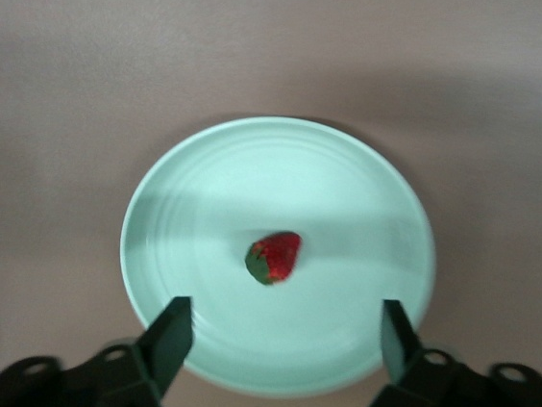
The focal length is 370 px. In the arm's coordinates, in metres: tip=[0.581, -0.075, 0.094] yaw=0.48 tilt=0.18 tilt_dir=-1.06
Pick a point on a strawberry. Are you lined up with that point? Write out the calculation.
Strawberry: at (272, 256)
Going straight down, the gripper lands at: (293, 247)
Offset right in the image ≈ -0.013 m
Offset up in the image ≈ -0.002 m
Image right, in the arm's axes = (cos(yaw), sin(yaw)) = (cos(0.48), sin(0.48)) = (0.887, 0.462)
Image up, in the arm's axes = (-sin(yaw), cos(yaw)) = (-0.462, 0.887)
Move = offset right · image right + offset up · image up = -0.013 · (0.887, 0.462) + (-0.002) · (-0.462, 0.887) = (-0.011, -0.008) m
Target = tip + move = (0.581, -0.075) + (-0.011, -0.008) = (0.570, -0.083) m
Length of the move = √((-0.011)² + (-0.008)²) = 0.014 m
Lined up (within 0.02 m)? 0.014 < 0.02, so yes
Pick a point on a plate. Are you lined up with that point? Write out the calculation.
Plate: at (248, 179)
Going straight down, the gripper lands at: (293, 247)
Offset right in the image ≈ -0.028 m
Offset up in the image ≈ 0.044 m
Image right, in the arm's axes = (cos(yaw), sin(yaw)) = (cos(0.48), sin(0.48)) = (0.887, 0.462)
Image up, in the arm's axes = (-sin(yaw), cos(yaw)) = (-0.462, 0.887)
Move = offset right · image right + offset up · image up = -0.028 · (0.887, 0.462) + 0.044 · (-0.462, 0.887) = (-0.045, 0.026) m
Target = tip + move = (0.581, -0.075) + (-0.045, 0.026) = (0.536, -0.049) m
Length of the move = √((-0.045)² + 0.026²) = 0.052 m
Lined up (within 0.02 m)? 0.052 ≥ 0.02, so no
